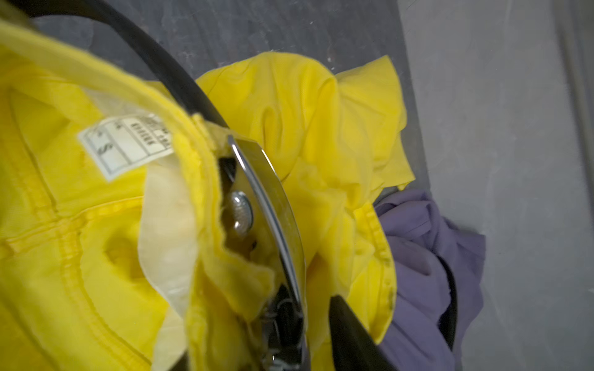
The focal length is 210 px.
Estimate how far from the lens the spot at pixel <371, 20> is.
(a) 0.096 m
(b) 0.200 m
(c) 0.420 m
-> (c)
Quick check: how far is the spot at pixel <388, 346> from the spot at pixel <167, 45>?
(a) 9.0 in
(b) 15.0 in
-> (b)
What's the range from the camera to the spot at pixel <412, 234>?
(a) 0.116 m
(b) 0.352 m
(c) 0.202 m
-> (b)
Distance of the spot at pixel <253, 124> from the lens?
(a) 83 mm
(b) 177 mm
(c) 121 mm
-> (b)
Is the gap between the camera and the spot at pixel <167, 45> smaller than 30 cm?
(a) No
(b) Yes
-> (b)
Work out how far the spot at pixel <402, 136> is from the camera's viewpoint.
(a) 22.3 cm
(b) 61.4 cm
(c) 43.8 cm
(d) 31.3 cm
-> (c)
